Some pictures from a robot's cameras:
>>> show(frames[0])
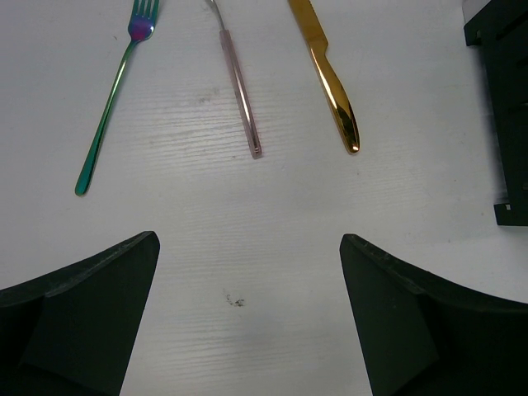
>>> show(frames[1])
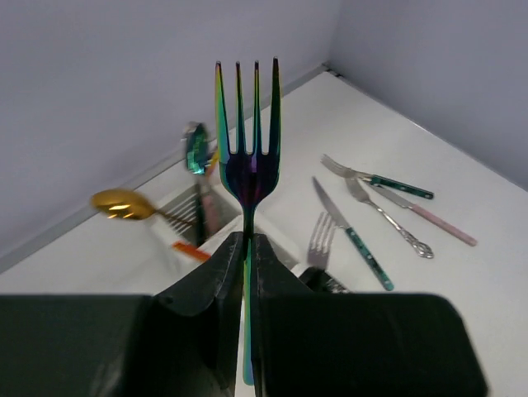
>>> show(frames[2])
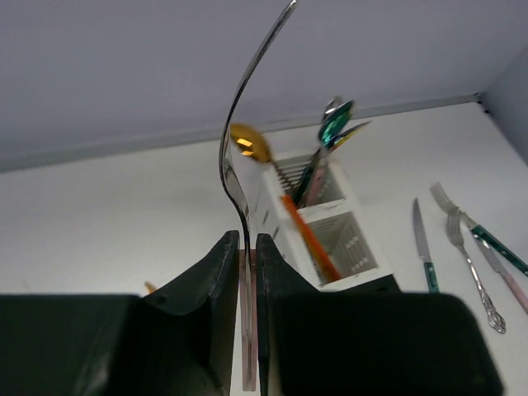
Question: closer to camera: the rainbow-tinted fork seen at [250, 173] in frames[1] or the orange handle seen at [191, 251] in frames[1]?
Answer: The rainbow-tinted fork

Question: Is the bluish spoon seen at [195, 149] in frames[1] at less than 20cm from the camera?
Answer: Nope

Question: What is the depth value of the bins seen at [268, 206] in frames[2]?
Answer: 41.1cm

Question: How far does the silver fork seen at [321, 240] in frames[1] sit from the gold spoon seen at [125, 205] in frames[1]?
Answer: 30.7cm

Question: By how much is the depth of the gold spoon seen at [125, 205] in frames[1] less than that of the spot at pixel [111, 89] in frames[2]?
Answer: 11.4cm

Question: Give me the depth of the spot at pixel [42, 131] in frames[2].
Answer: 50.2cm

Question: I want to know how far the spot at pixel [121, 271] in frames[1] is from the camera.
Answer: 47.9cm

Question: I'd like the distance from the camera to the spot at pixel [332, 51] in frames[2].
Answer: 52.3cm

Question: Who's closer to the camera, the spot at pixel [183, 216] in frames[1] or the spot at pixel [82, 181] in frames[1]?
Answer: The spot at pixel [183, 216] in frames[1]

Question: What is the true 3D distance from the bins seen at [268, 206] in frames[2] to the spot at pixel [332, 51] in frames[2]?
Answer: 29.5cm

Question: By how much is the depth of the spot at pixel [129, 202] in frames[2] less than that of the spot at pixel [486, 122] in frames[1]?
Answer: 13.1cm

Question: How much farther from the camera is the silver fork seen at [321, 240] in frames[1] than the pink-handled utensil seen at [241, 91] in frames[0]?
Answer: 23.5cm

